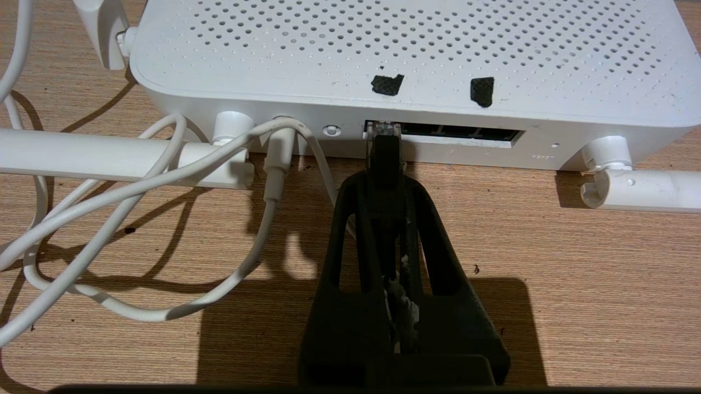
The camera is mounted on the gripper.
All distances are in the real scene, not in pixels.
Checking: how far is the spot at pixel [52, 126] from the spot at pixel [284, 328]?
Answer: approximately 126 mm
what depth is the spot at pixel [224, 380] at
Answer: approximately 110 mm
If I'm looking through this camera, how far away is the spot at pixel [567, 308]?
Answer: approximately 125 mm
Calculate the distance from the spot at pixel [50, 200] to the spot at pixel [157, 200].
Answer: approximately 39 mm
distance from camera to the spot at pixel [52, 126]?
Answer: approximately 143 mm
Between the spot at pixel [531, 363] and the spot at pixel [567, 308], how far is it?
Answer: approximately 25 mm
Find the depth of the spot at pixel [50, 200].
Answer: approximately 131 mm
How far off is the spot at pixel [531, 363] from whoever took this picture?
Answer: approximately 118 mm
